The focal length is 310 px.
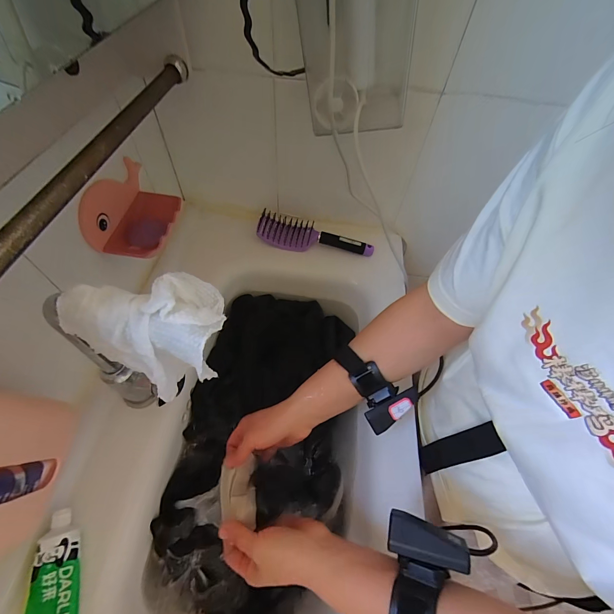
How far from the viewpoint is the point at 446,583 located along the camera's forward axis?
0.873 ft

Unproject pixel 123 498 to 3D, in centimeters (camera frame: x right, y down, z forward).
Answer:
(-24.0, 25.0, 40.0)

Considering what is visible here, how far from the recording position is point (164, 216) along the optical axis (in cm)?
47.7

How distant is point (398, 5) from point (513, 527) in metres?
0.627

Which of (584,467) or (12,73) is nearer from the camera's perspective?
(584,467)

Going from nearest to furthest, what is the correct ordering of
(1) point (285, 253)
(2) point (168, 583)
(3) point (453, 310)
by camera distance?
(3) point (453, 310) < (2) point (168, 583) < (1) point (285, 253)

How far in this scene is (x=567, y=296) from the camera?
217mm

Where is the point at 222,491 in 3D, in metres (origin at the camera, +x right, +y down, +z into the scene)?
(-0.103, 0.226, 0.374)

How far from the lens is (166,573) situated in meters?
0.383

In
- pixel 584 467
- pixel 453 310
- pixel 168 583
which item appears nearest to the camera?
pixel 584 467

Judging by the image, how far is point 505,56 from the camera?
429 millimetres

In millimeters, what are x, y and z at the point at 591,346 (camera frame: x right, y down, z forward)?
(202, 28, 218)

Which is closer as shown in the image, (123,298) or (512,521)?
(123,298)

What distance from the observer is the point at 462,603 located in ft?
0.821

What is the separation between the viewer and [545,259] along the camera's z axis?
21.4 cm

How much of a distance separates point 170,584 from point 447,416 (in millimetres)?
405

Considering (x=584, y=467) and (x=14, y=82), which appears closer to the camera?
(x=584, y=467)

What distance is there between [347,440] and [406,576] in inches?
8.20

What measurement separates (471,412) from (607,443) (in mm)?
155

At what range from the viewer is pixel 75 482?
38.0 centimetres

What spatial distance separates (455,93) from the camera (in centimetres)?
45.0

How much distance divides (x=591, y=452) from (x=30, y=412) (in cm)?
44.0

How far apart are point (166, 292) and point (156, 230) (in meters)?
0.282
